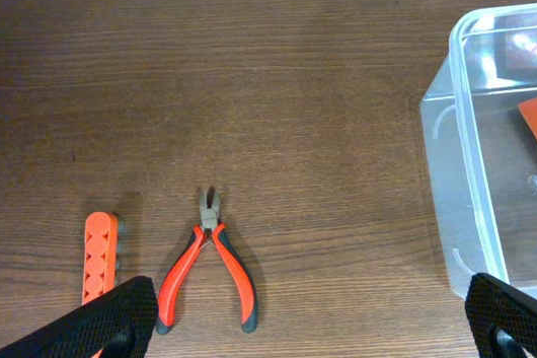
<question>Check whether the orange bar seen at 98,259 sits less than 12 centimetres away from the jaw tips.</question>
<answer>No.</answer>
<question>Estimate the straight-line distance from the gripper tips to the small pliers seen at 209,218. [centimeters] Leave out the unit.</question>
<answer>18.2</answer>
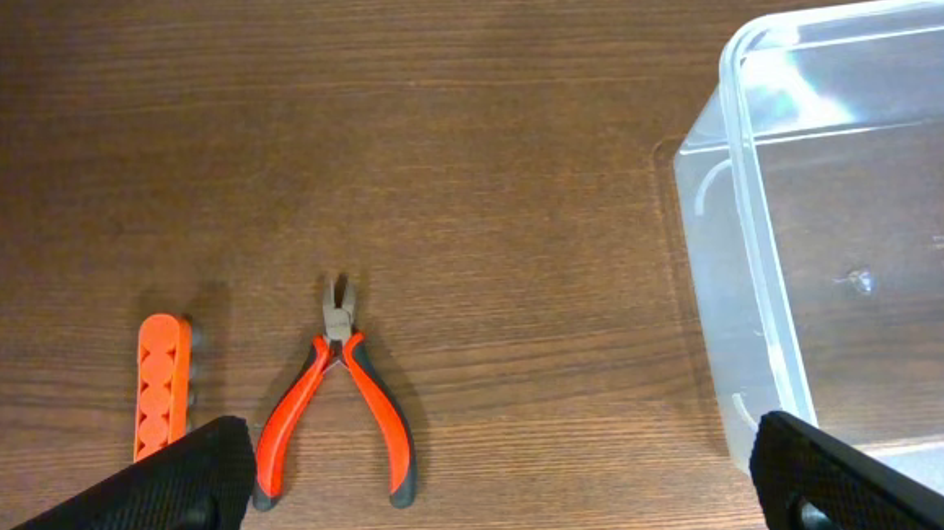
<question>Check whether the orange strip seen at 160,392 sits less than 40 centimetres away from the jaw tips.</question>
<answer>Yes.</answer>
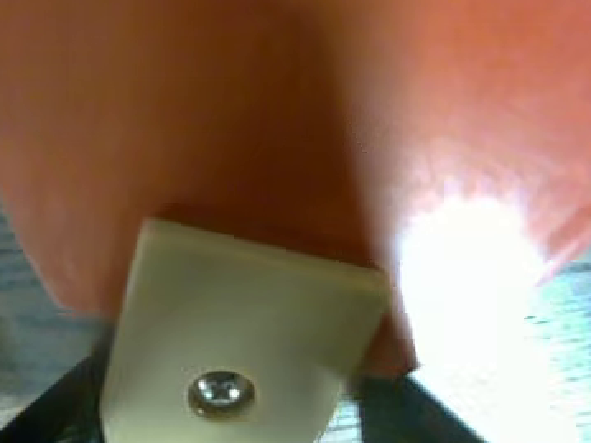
<question>Check whether the orange blade seen at 283,89 sits less than 2.3 centimetres away from the jaw tips.</question>
<answer>No.</answer>
